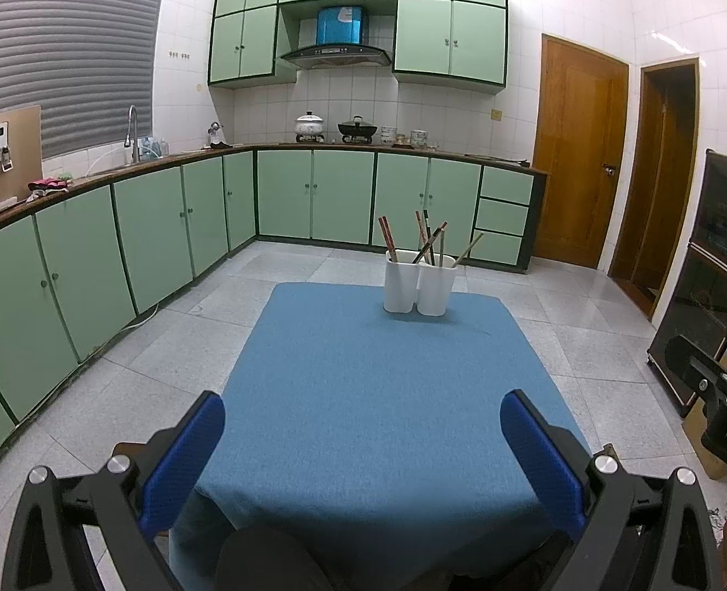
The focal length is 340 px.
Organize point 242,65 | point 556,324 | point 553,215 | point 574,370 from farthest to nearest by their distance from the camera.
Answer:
1. point 553,215
2. point 242,65
3. point 556,324
4. point 574,370

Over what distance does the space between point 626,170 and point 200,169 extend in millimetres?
3411

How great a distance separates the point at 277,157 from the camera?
2.36 m

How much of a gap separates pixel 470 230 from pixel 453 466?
214.2 cm

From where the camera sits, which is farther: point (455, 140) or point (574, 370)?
point (455, 140)

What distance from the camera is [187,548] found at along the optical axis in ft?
1.15

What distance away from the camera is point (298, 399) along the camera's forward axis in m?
0.51

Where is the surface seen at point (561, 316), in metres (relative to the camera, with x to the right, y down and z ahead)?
(1.226, 0.127, 1.828)

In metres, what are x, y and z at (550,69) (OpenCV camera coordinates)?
(1.584, -1.926, 2.039)

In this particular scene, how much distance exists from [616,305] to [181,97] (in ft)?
12.22

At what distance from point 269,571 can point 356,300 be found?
61.8cm

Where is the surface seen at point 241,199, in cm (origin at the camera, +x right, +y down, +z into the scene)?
(-90.9, -72.0, 232.2)

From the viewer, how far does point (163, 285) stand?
1.63 meters

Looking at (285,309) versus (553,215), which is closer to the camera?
(285,309)

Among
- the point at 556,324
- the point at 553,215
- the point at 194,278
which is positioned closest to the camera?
the point at 556,324

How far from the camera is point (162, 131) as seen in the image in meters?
1.93

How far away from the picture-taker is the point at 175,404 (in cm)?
106.8

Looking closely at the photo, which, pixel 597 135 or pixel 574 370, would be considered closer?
pixel 574 370

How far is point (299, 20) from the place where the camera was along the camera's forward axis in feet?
7.23

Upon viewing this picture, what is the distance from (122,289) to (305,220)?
151.9 cm

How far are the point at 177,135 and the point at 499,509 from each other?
2.82m

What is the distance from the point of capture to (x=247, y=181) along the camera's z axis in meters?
2.36

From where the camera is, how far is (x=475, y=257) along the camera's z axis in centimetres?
240.5
